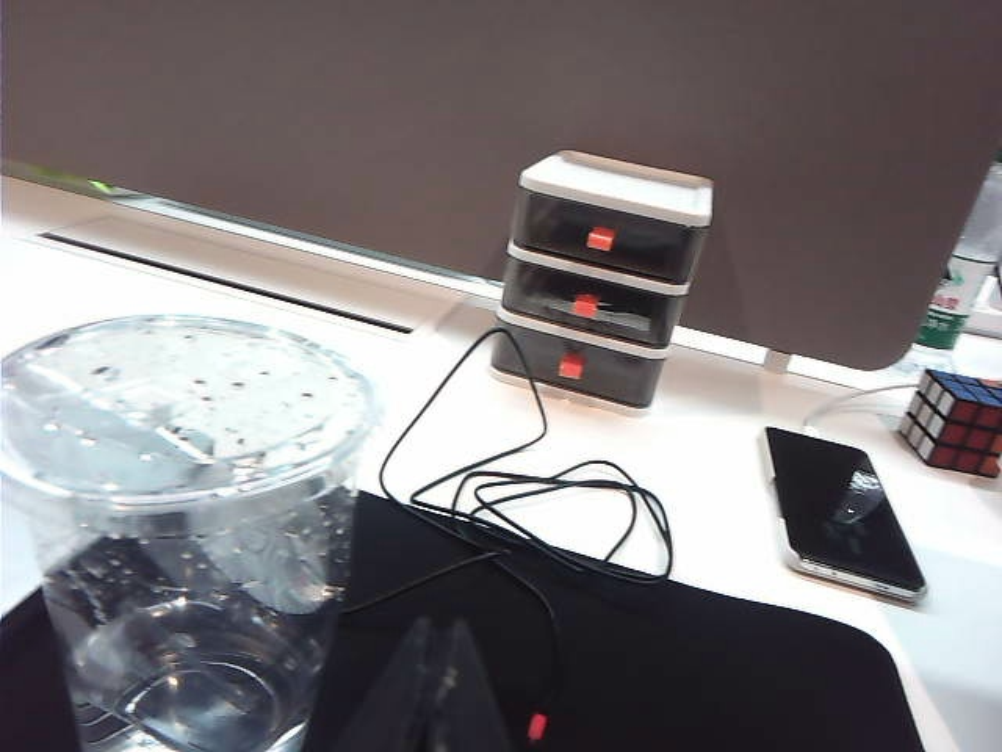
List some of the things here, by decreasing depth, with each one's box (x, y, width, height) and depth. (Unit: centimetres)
- plastic bottle: [916, 161, 86, 190], 70.3 cm
- Rubik's cube: [900, 370, 102, 106], 52.3 cm
- small drawer organizer: [498, 152, 214, 255], 49.2 cm
- black smartphone: [766, 428, 161, 174], 42.8 cm
- black cable: [343, 327, 330, 414], 40.0 cm
- black mouse pad: [0, 494, 922, 258], 31.3 cm

